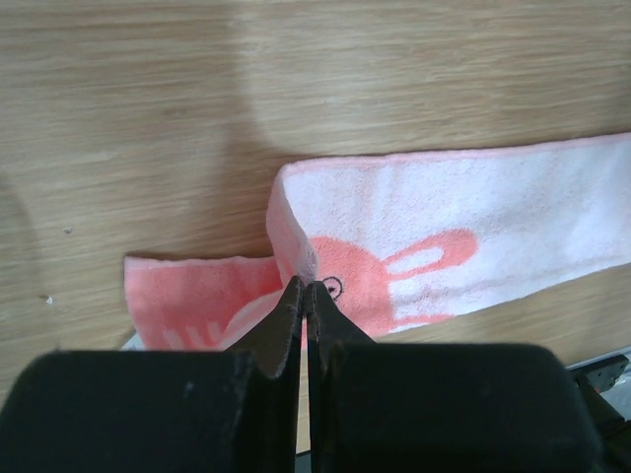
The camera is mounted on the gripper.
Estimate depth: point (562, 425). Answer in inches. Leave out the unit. 1.2
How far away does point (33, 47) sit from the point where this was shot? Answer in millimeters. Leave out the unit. 168
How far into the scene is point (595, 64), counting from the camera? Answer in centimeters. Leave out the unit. 26.2
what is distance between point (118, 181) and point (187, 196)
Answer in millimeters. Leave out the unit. 37
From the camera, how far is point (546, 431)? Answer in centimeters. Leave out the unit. 3.0
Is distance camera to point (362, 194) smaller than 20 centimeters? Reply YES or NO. NO
